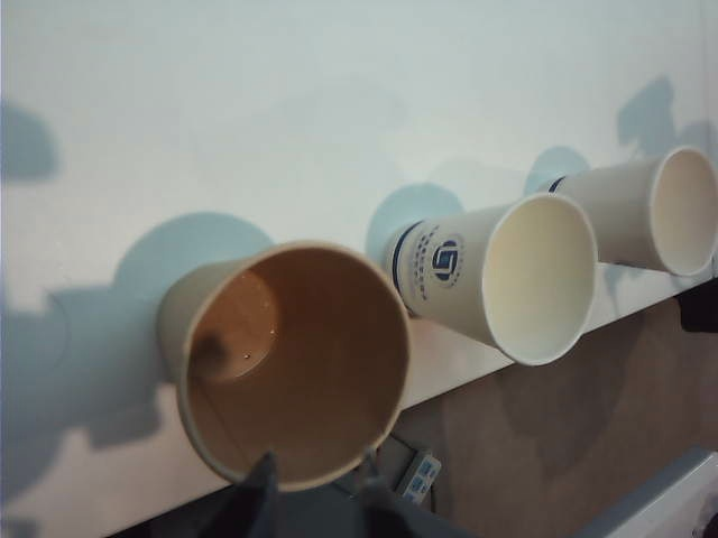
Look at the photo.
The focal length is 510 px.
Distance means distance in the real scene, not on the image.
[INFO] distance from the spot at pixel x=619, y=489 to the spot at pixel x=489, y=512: 66.4cm.
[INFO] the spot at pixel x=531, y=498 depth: 152.6cm.
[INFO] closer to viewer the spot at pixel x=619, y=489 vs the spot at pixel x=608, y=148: The spot at pixel x=608, y=148.
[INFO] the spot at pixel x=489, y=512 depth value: 142.8cm.
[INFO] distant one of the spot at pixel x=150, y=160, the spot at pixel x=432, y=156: The spot at pixel x=432, y=156.
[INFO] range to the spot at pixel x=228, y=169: 22.9cm.
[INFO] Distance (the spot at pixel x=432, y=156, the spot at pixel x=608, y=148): 16.9cm.
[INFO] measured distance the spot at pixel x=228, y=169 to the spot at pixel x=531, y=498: 158.3cm.
